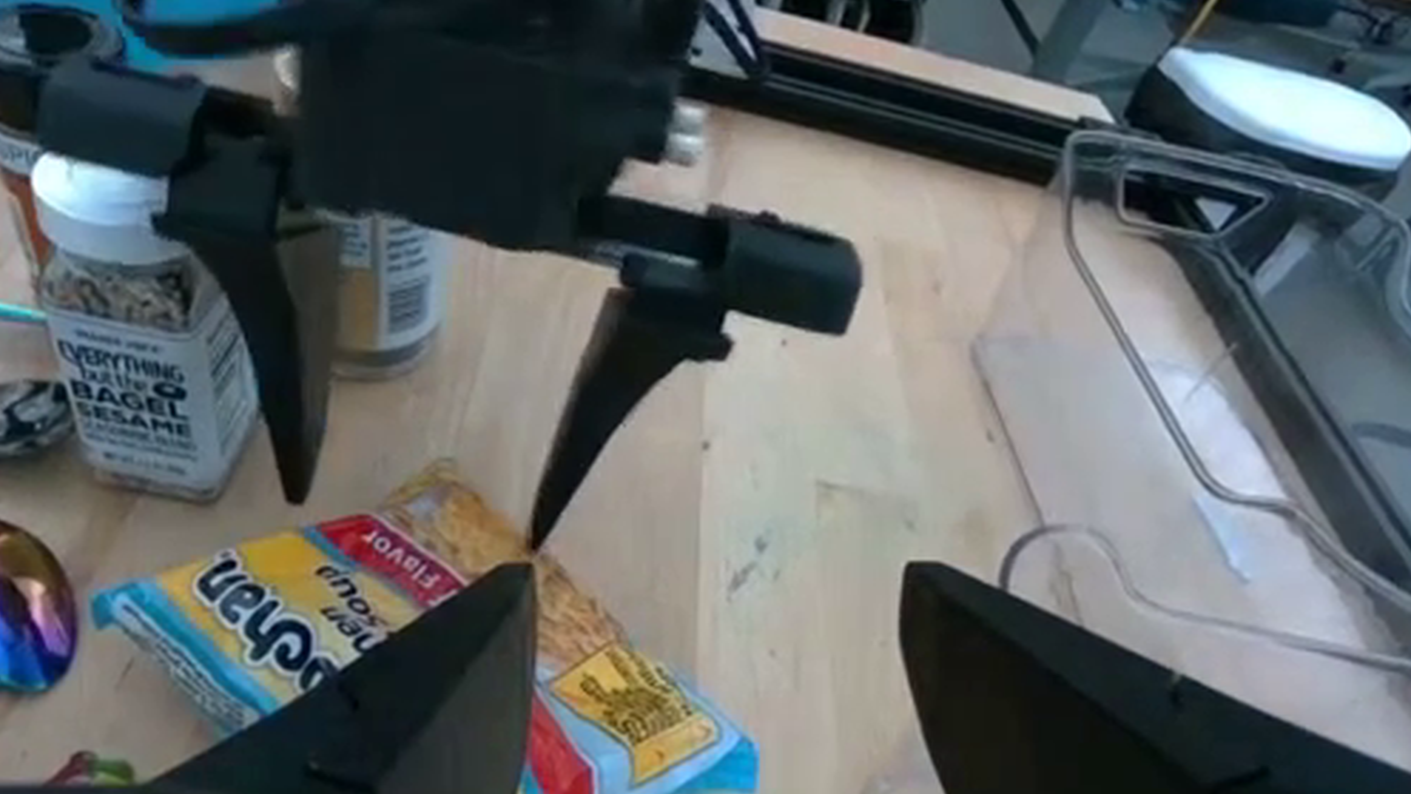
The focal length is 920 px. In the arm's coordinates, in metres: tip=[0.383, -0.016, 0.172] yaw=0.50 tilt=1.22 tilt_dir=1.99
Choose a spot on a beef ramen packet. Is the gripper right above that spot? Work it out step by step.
Beef ramen packet: at (345, 601)
Spot straight below the gripper: below the picture
Error right in the picture ~ -0.061 m
Error up in the picture ~ 0.081 m
Picture right, in the arm's axes = (cos(yaw), sin(yaw)) = (cos(0.50), sin(0.50)) = (0.878, 0.479)
Picture up, in the arm's axes = (-sin(yaw), cos(yaw)) = (-0.479, 0.878)
Move = error right * picture right + error up * picture up = -0.061 * (0.878, 0.479) + 0.081 * (-0.479, 0.878) = (-0.092, 0.042) m
Target = tip + move = (0.383, -0.016) + (-0.092, 0.042) = (0.291, 0.026) m
Length of the move = sqrt((-0.092)**2 + 0.042**2) = 0.101 m
Lined up (within 0.02 m)? 0.101 >= 0.02, so no
